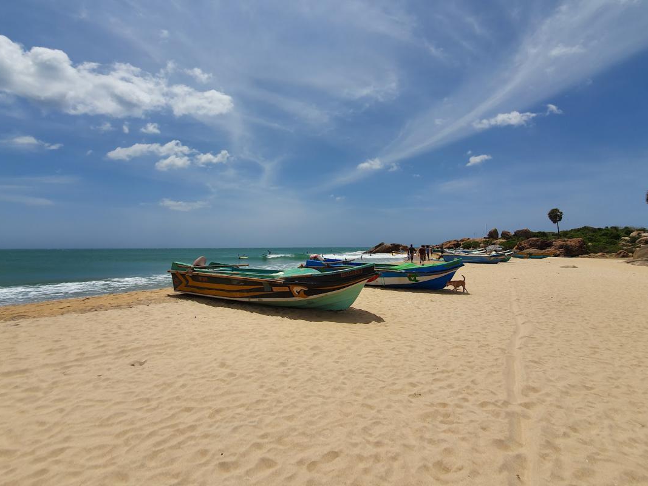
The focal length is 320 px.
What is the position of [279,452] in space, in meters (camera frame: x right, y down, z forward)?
(-0.47, 2.20, 3.32)

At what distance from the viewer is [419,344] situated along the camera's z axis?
6987 mm

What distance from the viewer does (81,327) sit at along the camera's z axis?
7703mm

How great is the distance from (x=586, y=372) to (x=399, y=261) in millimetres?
35506

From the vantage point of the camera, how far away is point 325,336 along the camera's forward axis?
7404 millimetres

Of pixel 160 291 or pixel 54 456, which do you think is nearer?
pixel 54 456

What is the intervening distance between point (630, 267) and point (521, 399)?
102 ft

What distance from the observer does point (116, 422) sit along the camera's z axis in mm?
3726

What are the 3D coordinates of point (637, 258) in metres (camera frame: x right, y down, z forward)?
(27.73, 1.43, 29.22)

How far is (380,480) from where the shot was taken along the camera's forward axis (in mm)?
2997

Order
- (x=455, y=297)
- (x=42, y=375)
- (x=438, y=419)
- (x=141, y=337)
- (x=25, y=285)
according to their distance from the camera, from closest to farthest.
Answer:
(x=438, y=419)
(x=42, y=375)
(x=141, y=337)
(x=455, y=297)
(x=25, y=285)

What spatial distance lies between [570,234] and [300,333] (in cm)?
7042

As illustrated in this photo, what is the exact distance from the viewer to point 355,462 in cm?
321

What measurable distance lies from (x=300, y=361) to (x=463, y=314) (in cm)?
640

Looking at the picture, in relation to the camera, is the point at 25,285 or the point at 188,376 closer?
the point at 188,376

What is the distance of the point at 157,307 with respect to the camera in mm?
10298

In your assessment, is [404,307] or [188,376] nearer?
[188,376]

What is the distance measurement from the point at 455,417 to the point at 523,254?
156ft

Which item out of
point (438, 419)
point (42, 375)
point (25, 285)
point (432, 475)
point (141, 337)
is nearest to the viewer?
point (432, 475)

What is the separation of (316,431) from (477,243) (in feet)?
206

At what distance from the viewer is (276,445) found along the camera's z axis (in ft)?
11.2

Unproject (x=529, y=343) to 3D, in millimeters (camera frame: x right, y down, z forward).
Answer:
(4529, 2241, 7220)

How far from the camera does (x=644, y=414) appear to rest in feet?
14.3
